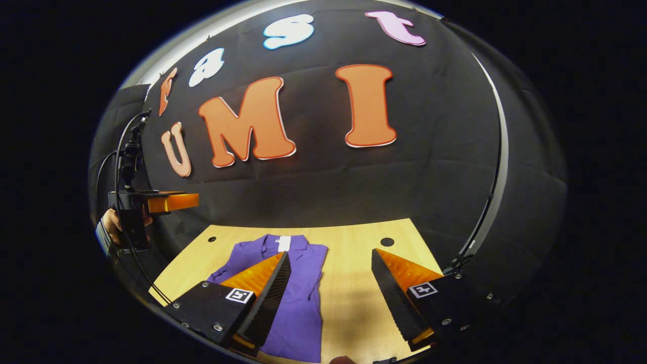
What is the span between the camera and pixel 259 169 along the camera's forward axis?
545mm

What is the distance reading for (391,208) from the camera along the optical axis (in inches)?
24.92

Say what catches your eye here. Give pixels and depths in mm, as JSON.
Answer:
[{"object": "wooden table", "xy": [354, 303], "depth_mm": 313}, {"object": "garment", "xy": [303, 292], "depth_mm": 351}]

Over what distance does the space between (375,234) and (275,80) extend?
0.732m

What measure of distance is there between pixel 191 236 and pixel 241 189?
653 millimetres

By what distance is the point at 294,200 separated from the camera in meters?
0.630

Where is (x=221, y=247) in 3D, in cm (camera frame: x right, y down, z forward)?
(-47.5, 31.9, 59.0)

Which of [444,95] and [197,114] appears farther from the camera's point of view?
[197,114]

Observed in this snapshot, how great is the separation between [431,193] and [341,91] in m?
0.554

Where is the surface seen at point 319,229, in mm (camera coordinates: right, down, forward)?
(-23, 220, 713)

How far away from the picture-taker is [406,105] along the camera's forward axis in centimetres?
40.3

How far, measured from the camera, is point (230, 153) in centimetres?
51.0

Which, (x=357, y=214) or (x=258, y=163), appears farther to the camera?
(x=357, y=214)

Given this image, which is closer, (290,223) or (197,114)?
(197,114)

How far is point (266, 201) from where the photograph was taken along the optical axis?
643 millimetres

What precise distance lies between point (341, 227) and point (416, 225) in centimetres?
36.3

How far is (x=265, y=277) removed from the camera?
9.4cm

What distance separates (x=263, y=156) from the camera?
0.512m
